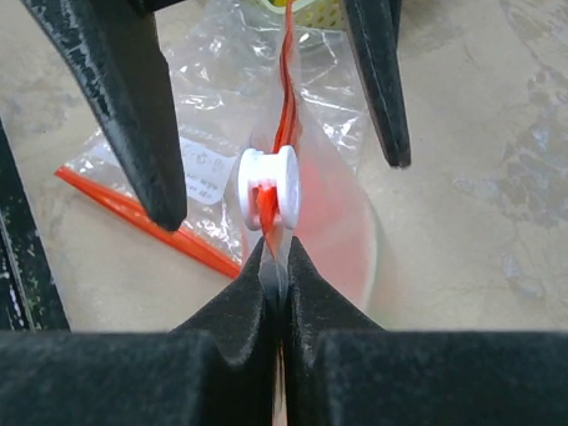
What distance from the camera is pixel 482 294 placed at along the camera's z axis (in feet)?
1.335

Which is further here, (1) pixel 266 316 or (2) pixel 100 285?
(2) pixel 100 285

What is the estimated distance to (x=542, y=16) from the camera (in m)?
0.507

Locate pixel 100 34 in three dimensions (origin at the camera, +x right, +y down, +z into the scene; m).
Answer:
(-0.039, -0.038, 0.101)

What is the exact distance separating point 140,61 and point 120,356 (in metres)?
0.102

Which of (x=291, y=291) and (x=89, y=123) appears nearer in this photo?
(x=291, y=291)

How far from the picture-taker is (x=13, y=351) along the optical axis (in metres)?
0.034

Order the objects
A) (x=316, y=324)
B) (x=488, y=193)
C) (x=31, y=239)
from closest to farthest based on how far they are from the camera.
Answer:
(x=316, y=324)
(x=488, y=193)
(x=31, y=239)

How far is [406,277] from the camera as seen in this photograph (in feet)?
1.379

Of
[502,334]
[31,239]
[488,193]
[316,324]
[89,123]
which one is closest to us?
[502,334]

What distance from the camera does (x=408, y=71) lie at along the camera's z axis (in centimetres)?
50.1

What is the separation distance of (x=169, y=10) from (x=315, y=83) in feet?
0.698

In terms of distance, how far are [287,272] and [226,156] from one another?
0.370m

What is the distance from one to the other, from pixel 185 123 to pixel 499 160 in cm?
30.9

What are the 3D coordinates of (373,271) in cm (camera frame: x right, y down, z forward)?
(7.7, 5.0, 42.5)

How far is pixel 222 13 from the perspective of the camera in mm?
564

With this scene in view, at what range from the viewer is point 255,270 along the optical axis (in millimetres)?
113

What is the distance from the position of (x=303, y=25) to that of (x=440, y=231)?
24.1 cm

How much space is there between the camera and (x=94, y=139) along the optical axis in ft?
1.672

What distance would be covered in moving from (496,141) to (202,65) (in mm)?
316

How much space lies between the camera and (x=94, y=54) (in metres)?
0.100

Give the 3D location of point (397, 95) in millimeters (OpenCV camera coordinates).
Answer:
(24, -25, 102)

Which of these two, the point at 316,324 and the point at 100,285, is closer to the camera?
the point at 316,324
